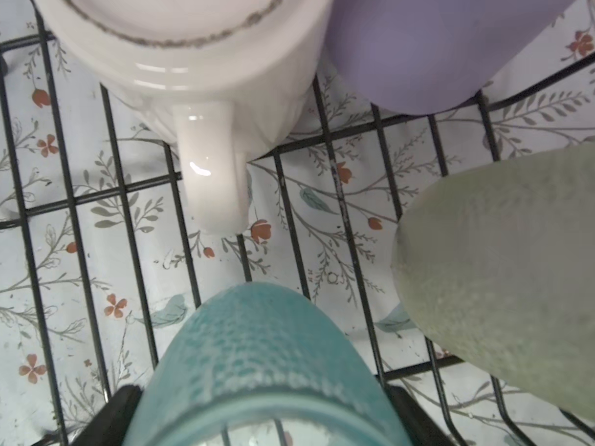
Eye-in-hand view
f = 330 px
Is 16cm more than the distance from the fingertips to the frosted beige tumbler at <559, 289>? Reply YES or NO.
YES

